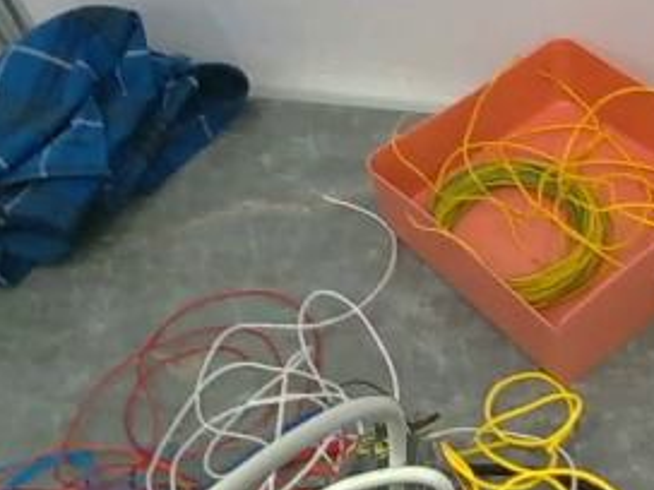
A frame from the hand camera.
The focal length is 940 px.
Between the spot at pixel x=640, y=416 and the spot at pixel x=537, y=174, the nearer to the camera turns out to be the spot at pixel x=640, y=416.
As the crow flies, the orange tray at pixel x=597, y=323 to the spot at pixel x=640, y=416 is 6.2 centimetres.
Behind the orange tray at pixel x=597, y=323, at a greater camera distance, sits the spot at pixel x=260, y=13, by 25.8 centimetres.
The distance from the spot at pixel x=85, y=234 to the spot at pixel x=537, y=174 is 34.5 centimetres.
Of the spot at pixel x=85, y=234 and the spot at pixel x=282, y=392, the shallower in depth is the spot at pixel x=282, y=392.
